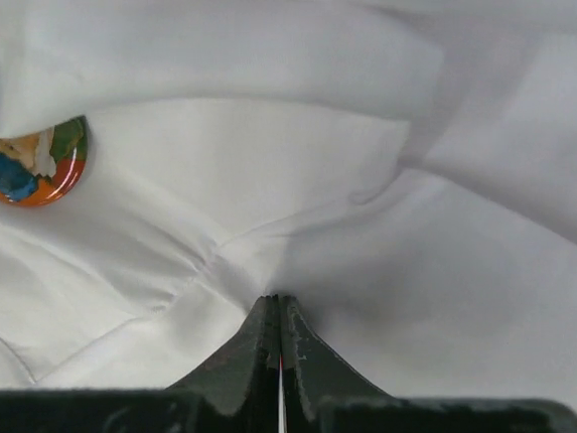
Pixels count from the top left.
(1) quick check: the tiny round orange-rimmed pale brooch left or right of the tool tip
Solution: Left
(2) The cloth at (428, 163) sideways from the fingers: how far in centimetres? No need to be exact. Spell it out.
Solution: Right: four centimetres
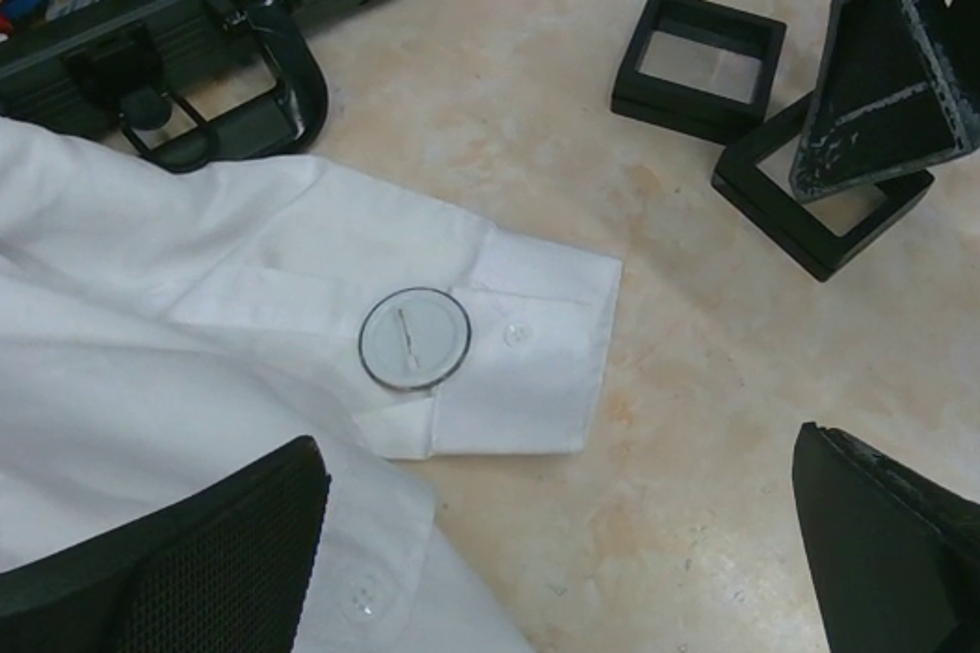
(3) quick check: the black case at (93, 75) left or right of the tool tip
Solution: Left
(4) The white shirt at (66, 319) sideways from the fingers: how far in centimetres? No need to be exact. Spell it out.
Solution: Left: seventeen centimetres
